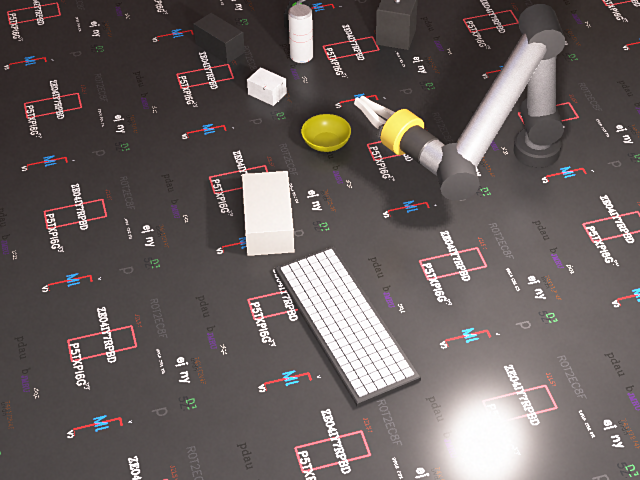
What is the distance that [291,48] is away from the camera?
2836 millimetres

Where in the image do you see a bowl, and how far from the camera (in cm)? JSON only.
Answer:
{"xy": [326, 132], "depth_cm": 269.3}

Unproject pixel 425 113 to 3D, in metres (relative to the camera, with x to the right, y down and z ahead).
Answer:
(0.233, -0.280, 2.736)

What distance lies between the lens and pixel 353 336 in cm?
230.0

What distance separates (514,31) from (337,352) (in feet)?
3.431

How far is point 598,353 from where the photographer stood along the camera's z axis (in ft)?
7.503

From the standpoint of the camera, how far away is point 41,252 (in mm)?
2475

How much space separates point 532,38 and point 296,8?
2.082 ft

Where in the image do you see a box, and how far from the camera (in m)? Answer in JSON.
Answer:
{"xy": [219, 38], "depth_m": 2.826}

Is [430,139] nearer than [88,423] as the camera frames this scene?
No

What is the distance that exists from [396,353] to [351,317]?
0.382 ft

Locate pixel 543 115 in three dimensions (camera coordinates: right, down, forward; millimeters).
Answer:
(457, -255, 2530)

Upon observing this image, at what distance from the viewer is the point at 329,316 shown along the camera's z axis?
2.337m

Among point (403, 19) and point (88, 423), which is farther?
point (403, 19)

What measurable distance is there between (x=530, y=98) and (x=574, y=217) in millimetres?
258

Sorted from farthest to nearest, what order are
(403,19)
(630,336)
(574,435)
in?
(403,19), (630,336), (574,435)

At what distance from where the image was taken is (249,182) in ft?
8.219

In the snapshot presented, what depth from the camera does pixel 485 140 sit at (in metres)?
2.336

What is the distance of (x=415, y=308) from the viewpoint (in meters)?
2.365
